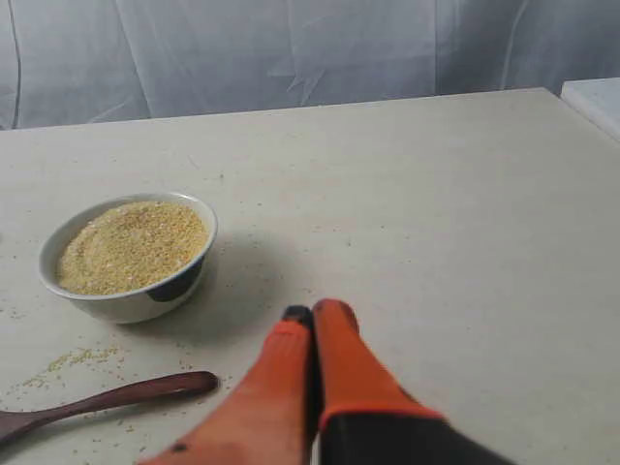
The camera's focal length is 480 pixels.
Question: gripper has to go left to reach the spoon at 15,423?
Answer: yes

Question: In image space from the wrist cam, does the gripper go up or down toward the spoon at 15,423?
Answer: In my own camera frame, to point at the spoon at 15,423 I have to go down.

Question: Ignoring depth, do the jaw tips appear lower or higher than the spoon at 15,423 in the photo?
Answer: The jaw tips are higher in the photo.

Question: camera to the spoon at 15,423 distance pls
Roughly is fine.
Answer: The depth at the spoon at 15,423 is 29 cm.

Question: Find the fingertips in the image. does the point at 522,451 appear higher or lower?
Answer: The point at 522,451 is lower in the image.

